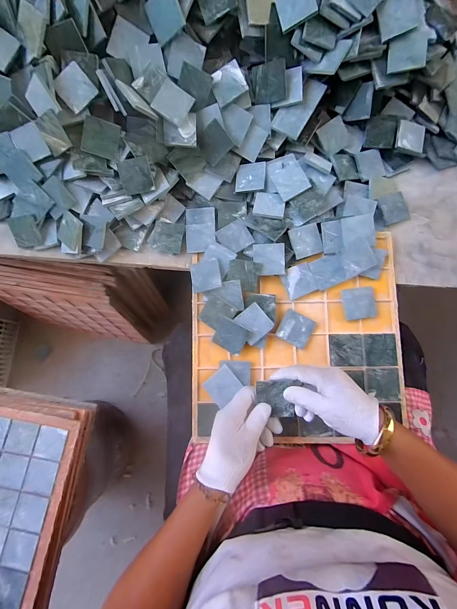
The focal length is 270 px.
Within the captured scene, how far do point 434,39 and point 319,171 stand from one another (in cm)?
21.7

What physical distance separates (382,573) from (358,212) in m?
0.434

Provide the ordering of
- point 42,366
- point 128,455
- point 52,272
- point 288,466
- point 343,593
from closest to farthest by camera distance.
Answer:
1. point 343,593
2. point 288,466
3. point 52,272
4. point 128,455
5. point 42,366

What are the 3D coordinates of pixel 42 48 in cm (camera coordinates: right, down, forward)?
(-26.0, -35.7, 37.3)

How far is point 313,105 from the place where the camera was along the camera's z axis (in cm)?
41.1

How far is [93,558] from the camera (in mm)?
728

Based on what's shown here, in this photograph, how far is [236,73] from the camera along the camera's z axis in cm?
40.0

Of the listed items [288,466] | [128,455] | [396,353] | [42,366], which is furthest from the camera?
[42,366]

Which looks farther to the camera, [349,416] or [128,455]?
[128,455]

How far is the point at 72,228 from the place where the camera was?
0.445 metres

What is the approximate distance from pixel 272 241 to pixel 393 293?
208mm

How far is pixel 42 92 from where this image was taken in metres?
0.373

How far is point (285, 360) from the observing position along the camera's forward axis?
42.4cm

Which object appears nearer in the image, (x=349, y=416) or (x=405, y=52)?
(x=349, y=416)

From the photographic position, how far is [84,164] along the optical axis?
0.419m

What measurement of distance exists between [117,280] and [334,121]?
525 millimetres

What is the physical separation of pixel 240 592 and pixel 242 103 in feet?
1.963

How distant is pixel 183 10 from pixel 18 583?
2.860 ft

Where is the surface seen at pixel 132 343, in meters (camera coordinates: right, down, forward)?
(-0.336, 0.136, 0.936)

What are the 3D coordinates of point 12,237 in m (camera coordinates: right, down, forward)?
(-0.382, -0.118, 0.473)

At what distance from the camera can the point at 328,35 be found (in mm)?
371

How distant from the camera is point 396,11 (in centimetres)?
36.4

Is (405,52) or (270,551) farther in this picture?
(405,52)
